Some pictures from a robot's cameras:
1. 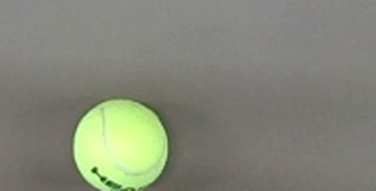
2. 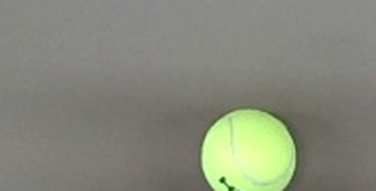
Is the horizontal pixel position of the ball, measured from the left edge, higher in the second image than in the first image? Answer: yes
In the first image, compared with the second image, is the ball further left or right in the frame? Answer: left
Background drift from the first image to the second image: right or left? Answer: right
